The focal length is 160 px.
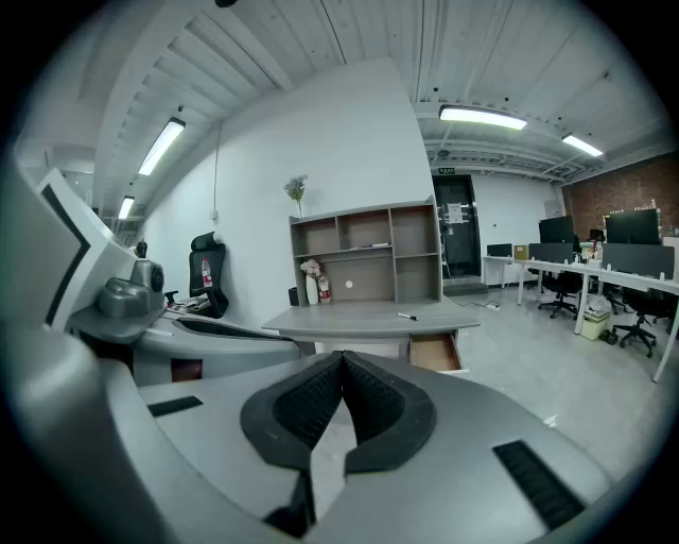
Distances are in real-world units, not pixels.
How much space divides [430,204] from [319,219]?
2.096 ft

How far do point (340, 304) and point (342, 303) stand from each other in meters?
0.017

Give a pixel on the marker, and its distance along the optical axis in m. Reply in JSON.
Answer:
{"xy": [413, 318], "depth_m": 0.659}

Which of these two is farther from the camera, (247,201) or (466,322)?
(247,201)

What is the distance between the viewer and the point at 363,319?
734 mm

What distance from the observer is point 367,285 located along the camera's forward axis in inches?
41.08

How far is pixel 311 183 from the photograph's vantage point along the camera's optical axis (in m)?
1.058

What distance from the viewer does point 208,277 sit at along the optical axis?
1.034m

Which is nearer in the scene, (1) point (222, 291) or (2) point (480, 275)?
(1) point (222, 291)

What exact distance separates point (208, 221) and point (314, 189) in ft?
4.191

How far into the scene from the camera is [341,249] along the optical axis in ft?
3.104

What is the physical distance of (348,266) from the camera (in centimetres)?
105.7

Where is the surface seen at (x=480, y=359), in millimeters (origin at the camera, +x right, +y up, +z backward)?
(1217, -775, -1068)

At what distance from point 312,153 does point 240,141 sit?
3.043 ft

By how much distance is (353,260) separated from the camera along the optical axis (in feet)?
3.423

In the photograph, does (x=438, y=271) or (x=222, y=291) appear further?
(x=222, y=291)

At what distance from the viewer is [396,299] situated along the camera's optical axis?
0.878 m

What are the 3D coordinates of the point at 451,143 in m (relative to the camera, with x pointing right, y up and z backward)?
(1.832, 2.197, -1.977)
